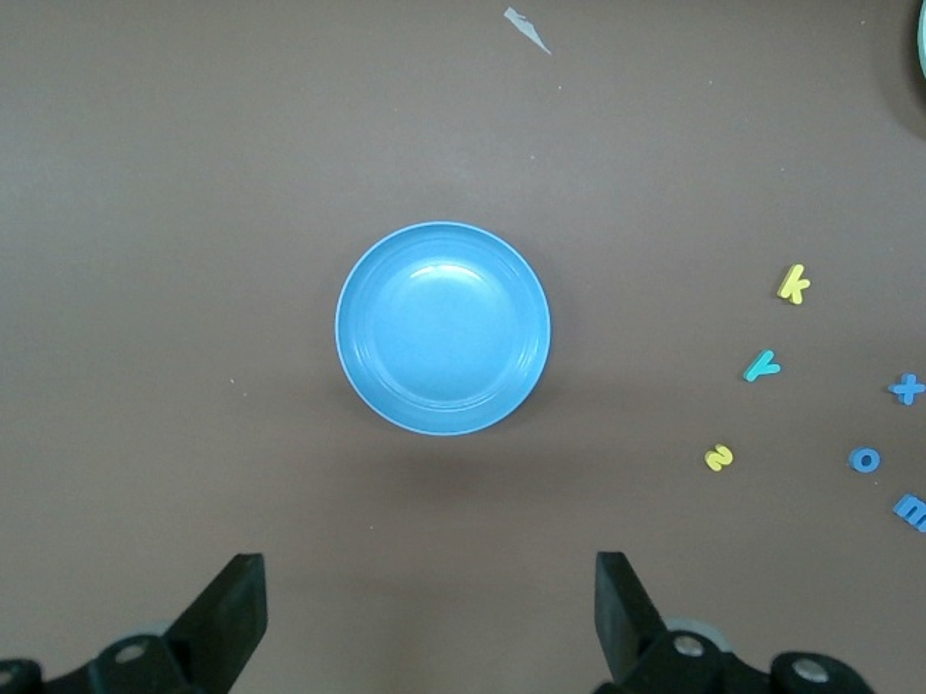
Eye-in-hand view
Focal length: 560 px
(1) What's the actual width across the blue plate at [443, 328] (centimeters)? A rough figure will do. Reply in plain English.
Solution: Measured across, the blue plate at [443, 328] comes to 20 cm.
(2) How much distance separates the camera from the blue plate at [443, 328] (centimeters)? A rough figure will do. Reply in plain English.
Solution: The depth of the blue plate at [443, 328] is 53 cm.
